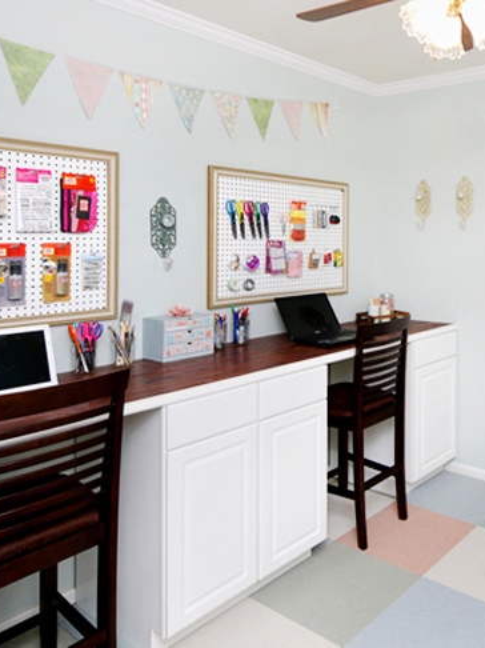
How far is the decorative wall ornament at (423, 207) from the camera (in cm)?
377.0
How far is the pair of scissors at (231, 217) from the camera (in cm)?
295.5
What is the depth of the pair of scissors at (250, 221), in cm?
303.9
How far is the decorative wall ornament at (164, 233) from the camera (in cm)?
266.0
